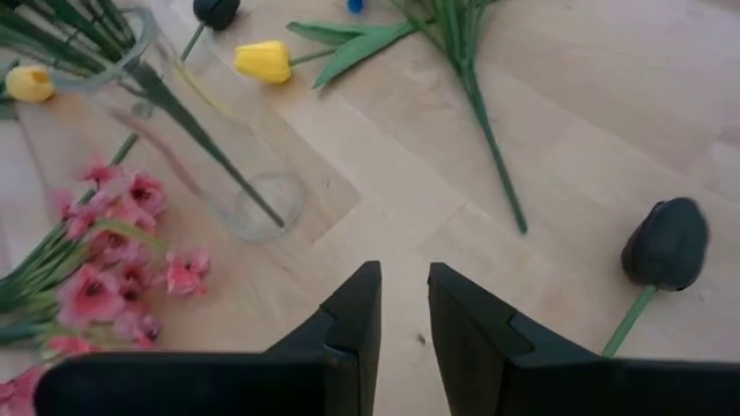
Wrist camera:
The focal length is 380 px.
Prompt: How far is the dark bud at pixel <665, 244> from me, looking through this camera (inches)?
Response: 7.0 inches

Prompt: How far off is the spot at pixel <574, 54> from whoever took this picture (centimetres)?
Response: 27.2 centimetres

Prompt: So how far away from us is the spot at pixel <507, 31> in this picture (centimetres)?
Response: 29.5 centimetres

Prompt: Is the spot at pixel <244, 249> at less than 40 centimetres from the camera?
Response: yep

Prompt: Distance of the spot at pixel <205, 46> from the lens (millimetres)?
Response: 369 millimetres

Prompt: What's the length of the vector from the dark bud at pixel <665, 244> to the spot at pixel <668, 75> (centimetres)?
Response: 14.1 centimetres

